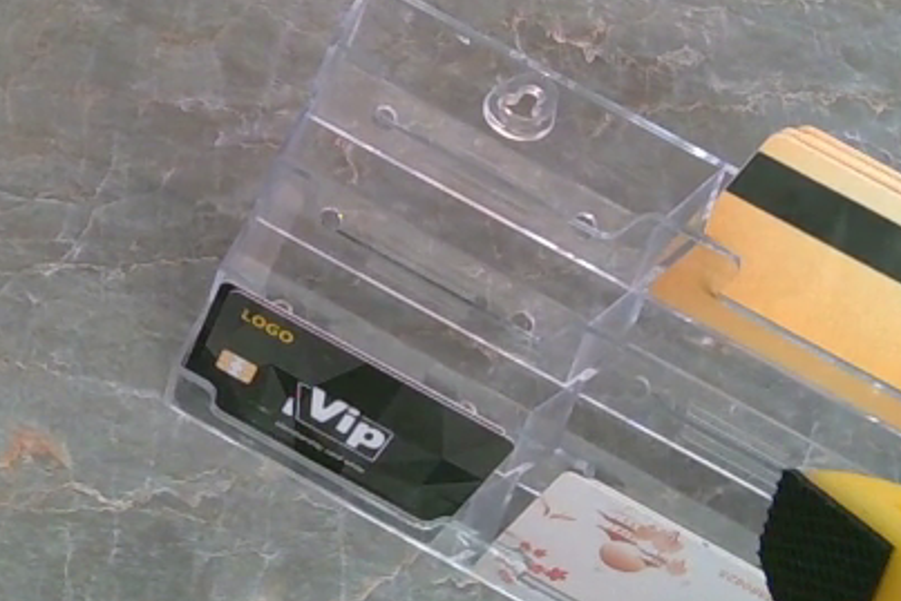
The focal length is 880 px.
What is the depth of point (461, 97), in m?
0.231
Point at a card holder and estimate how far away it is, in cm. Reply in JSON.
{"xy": [441, 255], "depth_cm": 27.3}
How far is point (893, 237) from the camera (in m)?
0.204
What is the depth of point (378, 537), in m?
0.262
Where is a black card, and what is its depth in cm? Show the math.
Position in the image: (287, 383)
Opposite edges: (202, 333), (477, 487)
Size in the image = sqrt((477 - 202)^2 + (487 - 333)^2) = 315 px
Physical size ≈ 8.8 cm
Distance = focal length * physical size / size in the image = 880 * 8.8 / 315 = 24.6 cm
